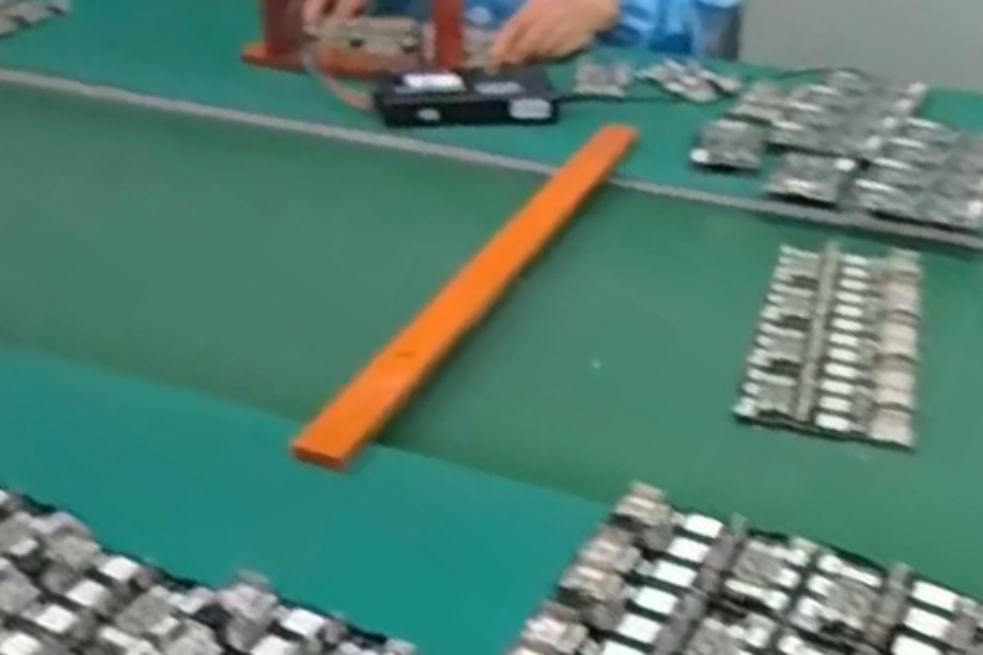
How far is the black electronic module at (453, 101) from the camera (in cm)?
114.8
